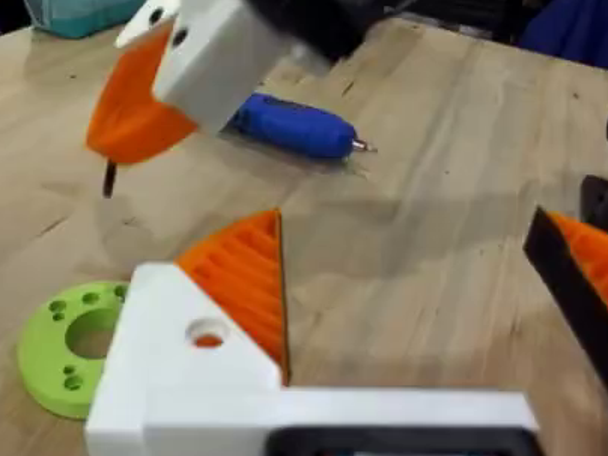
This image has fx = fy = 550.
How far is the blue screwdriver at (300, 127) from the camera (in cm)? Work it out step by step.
Actual size ≈ 4.6 cm
Endpoints: (293, 152), (307, 106)
Size in pixels = sqrt((307 - 293)^2 + (152 - 106)^2) = 48 px
Distance from the camera = focal length * actual size / size in pixels = 550 * 4.6 / 48 = 52.7 cm
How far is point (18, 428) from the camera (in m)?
0.28
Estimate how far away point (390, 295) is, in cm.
39.0
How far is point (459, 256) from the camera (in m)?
0.44
